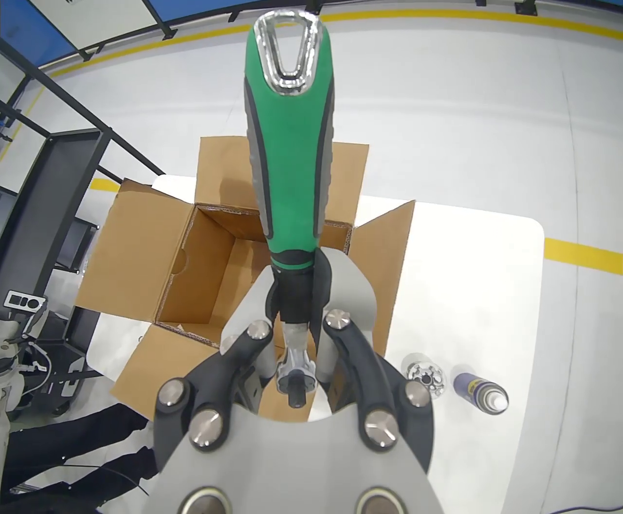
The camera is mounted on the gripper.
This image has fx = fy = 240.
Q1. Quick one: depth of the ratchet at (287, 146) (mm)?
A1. 82 millimeters or so.

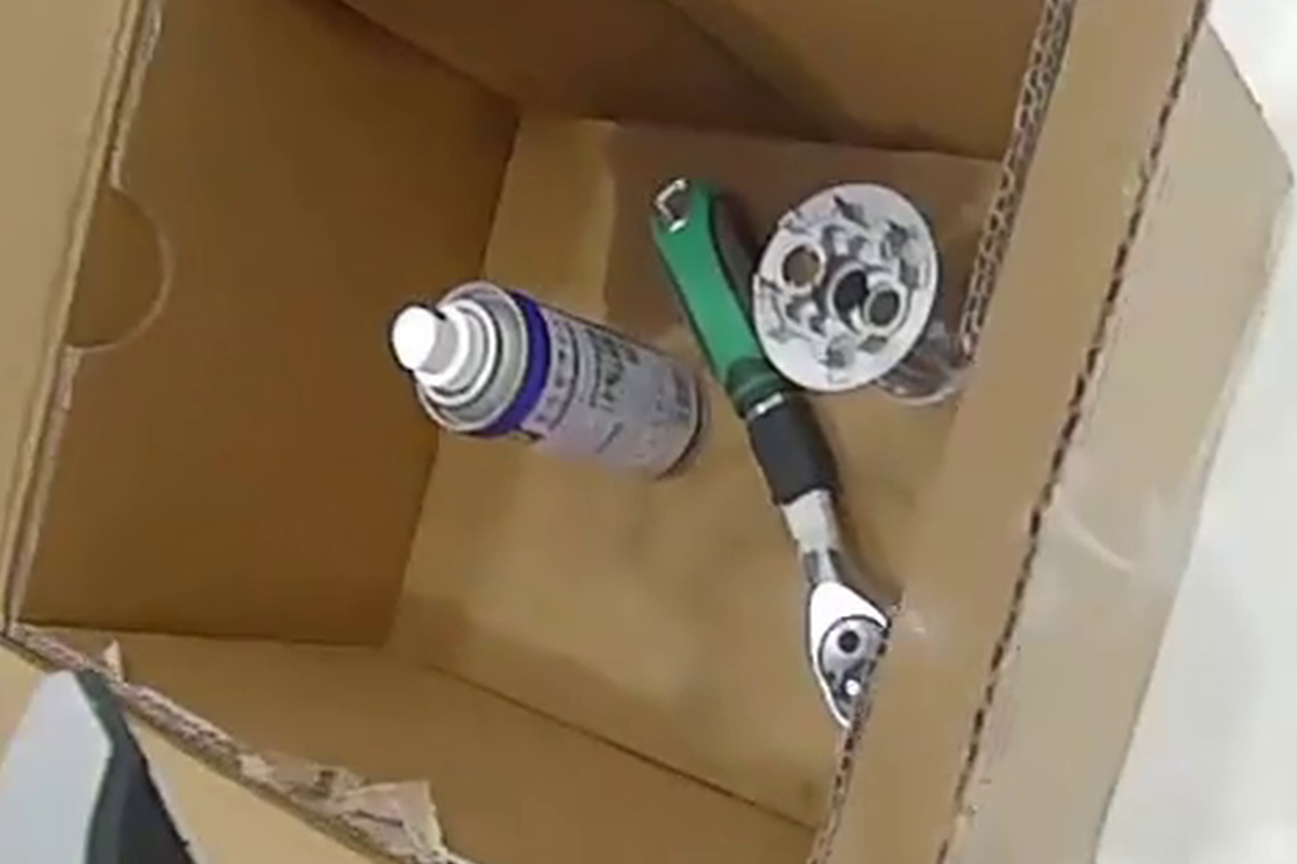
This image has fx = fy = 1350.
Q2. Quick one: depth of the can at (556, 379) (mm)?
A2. 396 millimeters or so.

